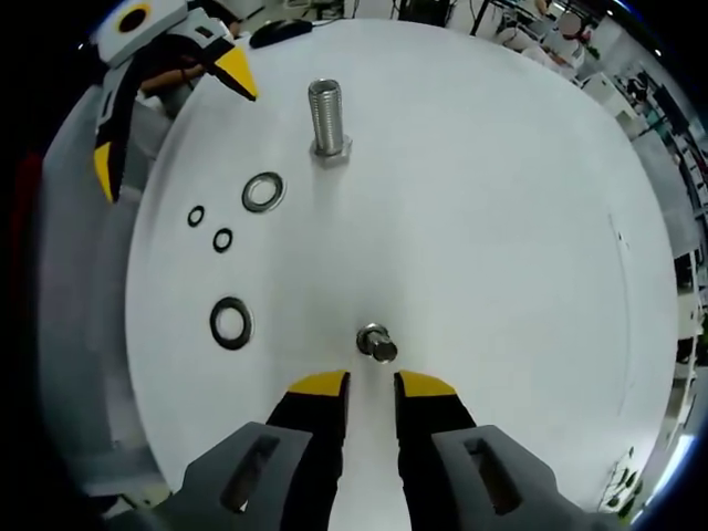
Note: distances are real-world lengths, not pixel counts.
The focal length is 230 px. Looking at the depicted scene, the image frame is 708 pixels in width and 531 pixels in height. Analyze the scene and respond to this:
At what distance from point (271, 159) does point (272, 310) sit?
11.8cm

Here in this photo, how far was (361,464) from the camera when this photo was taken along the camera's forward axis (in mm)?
120

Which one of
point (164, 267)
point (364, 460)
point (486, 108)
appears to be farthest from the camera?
point (486, 108)

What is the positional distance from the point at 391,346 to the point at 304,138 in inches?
6.79

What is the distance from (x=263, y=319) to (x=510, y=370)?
176mm

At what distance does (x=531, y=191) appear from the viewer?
168 mm

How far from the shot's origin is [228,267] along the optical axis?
145 millimetres

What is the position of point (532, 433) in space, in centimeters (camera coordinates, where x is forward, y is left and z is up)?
(12.3, -14.6, -13.8)

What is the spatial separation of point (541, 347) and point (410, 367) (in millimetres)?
112

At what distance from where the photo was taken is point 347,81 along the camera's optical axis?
18.9 centimetres

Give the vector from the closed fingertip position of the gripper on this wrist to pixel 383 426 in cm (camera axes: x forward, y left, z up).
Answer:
(0.2, -1.0, -3.8)

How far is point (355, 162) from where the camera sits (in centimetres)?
16.4

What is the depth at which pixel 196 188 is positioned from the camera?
158mm

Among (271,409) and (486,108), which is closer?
(271,409)

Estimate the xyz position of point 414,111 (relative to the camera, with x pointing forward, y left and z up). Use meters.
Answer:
(0.181, -0.049, 0.151)

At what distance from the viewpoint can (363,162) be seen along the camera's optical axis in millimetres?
165

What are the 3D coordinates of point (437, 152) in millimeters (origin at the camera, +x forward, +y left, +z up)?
(170, -62, 99)

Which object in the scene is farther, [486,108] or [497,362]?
[486,108]

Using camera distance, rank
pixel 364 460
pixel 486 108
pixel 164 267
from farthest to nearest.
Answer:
pixel 486 108 > pixel 164 267 > pixel 364 460

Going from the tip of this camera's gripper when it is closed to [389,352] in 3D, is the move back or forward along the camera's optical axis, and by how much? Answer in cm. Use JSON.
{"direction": "back", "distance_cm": 4.4}

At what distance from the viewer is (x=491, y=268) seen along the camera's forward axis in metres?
0.151

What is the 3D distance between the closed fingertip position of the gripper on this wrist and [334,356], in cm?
2.5

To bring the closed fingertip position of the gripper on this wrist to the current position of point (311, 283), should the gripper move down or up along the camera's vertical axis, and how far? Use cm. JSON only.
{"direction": "up", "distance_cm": 5.4}

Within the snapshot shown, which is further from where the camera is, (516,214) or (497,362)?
(516,214)

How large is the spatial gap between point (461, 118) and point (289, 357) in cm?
25.5

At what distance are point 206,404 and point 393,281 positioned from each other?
6.45 inches

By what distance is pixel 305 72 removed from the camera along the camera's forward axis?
0.635 ft
